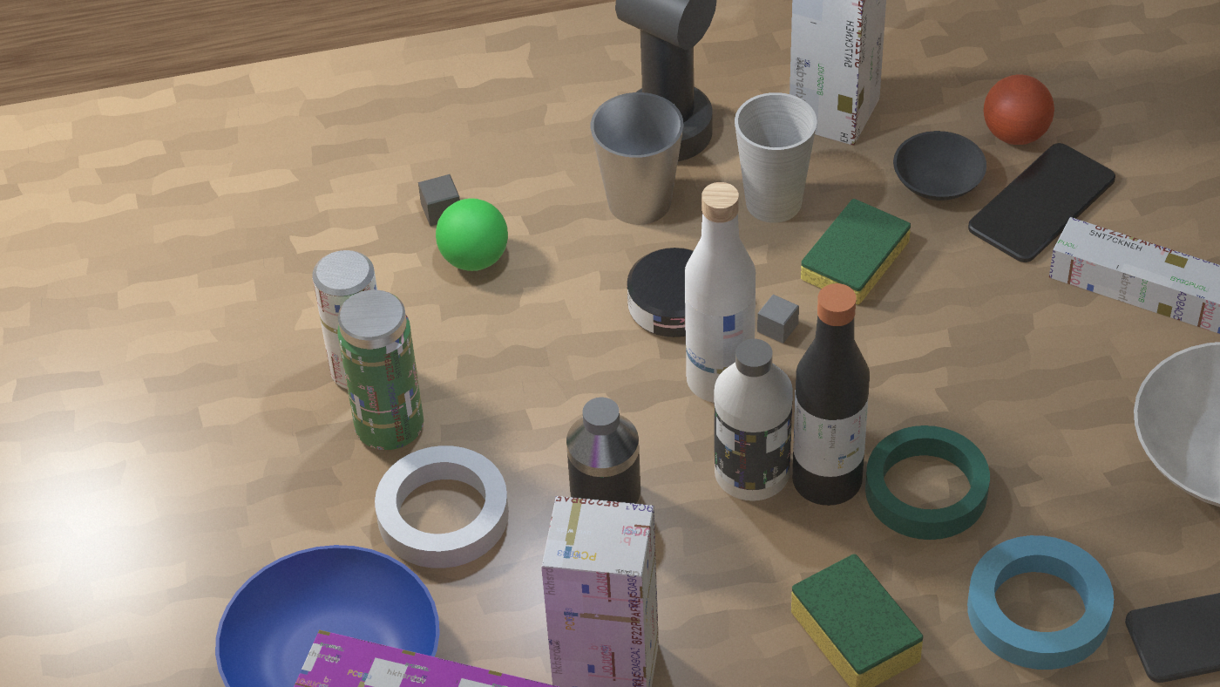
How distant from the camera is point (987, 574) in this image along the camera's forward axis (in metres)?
1.995

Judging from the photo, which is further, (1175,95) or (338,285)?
(1175,95)

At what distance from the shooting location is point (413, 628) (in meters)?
1.991

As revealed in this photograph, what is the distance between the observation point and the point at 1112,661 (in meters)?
1.965

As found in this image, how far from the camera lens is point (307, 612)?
2.018 m

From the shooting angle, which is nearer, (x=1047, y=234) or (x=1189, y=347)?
(x=1189, y=347)

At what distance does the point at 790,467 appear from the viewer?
210.5cm

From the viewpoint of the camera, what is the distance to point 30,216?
2.333 m

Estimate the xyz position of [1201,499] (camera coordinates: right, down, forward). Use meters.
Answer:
(0.488, 0.129, 2.021)

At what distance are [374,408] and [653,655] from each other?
331 mm

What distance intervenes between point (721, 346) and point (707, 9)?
343 millimetres

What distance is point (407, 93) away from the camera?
7.960 feet

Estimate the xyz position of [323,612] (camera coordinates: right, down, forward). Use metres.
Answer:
(-0.236, 0.222, 2.018)

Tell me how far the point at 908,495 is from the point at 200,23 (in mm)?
1817

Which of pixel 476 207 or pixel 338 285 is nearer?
pixel 338 285

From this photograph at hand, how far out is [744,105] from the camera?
2.245 meters

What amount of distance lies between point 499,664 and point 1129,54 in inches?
36.58
